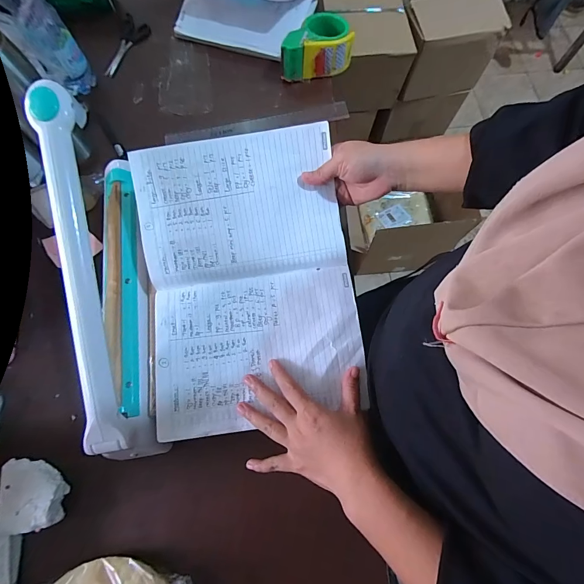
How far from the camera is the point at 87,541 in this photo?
0.399m

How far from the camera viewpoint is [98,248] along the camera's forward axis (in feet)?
1.726

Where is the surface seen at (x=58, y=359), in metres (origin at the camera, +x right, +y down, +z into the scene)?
(-0.335, 0.097, 0.471)

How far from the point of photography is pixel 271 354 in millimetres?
393

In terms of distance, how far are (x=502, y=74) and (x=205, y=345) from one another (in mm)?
2015

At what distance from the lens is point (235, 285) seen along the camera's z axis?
0.415 meters

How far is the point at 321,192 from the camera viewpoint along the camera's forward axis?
1.364 feet

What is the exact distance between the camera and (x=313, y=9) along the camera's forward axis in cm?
68.6

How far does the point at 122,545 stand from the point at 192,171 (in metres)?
0.464

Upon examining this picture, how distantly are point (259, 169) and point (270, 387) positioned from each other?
263mm

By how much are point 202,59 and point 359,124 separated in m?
0.476

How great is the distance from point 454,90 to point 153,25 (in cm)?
78.2

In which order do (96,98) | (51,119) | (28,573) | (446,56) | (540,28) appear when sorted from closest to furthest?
(51,119)
(28,573)
(96,98)
(446,56)
(540,28)

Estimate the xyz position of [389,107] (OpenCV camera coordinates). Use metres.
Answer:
(0.269, -0.509, 0.907)

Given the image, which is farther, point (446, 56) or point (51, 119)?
point (446, 56)

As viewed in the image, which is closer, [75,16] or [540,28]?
[75,16]

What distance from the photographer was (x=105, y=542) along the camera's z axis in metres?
0.401

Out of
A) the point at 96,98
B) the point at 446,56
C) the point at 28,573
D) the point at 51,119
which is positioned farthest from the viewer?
the point at 446,56

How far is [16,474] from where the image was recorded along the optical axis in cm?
39.7

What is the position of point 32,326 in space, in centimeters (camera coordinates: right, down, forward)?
(-37.6, 5.0, 47.6)

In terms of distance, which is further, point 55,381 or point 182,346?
point 55,381

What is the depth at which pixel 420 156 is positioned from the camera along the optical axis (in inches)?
14.19

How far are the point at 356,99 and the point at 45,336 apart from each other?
0.864 metres
